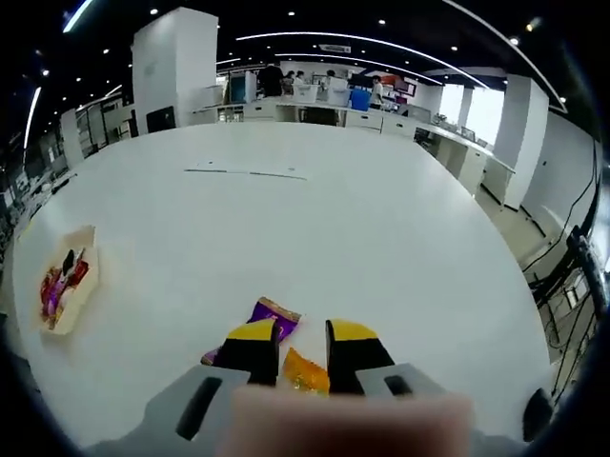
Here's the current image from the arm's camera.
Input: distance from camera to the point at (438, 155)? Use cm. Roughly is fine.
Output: 235 centimeters.
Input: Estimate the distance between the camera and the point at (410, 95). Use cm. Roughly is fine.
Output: 354 centimeters.
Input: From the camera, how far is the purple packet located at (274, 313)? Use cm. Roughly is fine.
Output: 16 centimeters.
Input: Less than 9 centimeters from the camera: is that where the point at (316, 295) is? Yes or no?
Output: No.
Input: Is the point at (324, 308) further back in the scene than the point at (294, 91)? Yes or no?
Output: No.
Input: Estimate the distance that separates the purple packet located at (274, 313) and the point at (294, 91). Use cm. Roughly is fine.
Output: 231 centimeters.
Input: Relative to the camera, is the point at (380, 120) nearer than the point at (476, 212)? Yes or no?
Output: No.
